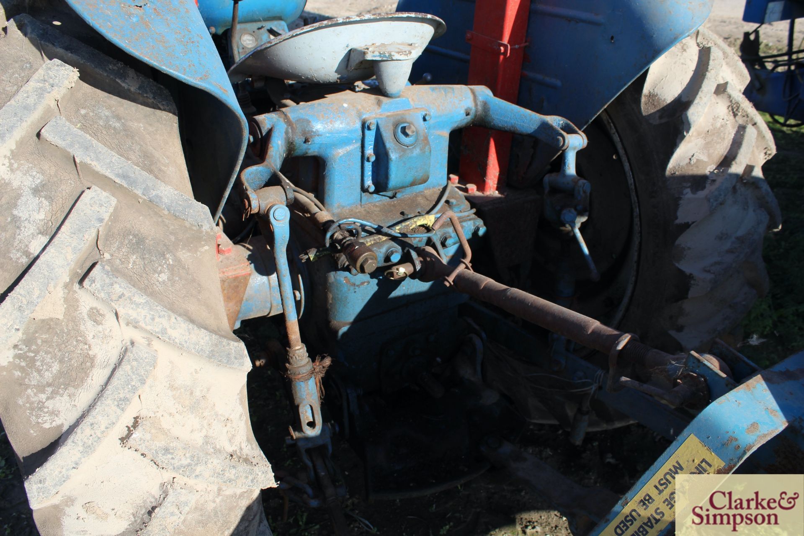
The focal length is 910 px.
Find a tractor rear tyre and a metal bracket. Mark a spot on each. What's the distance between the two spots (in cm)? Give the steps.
Tractor rear tyre: at (670, 211), depth ≈ 193.8 cm
Metal bracket: at (368, 153), depth ≈ 181.8 cm
Offset in the image plane ≈ 65.0 cm
Depth offset = 193.8 − 181.8 = 12.0 cm
Straight-line distance = √(offset in the image plane² + depth offset²) = √(65.0² + 12.0²) = 66.1 cm
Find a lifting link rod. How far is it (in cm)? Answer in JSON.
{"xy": [552, 317], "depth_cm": 152.8}
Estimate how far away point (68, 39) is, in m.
1.47
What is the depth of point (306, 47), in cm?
169.9
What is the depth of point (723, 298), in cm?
198.2
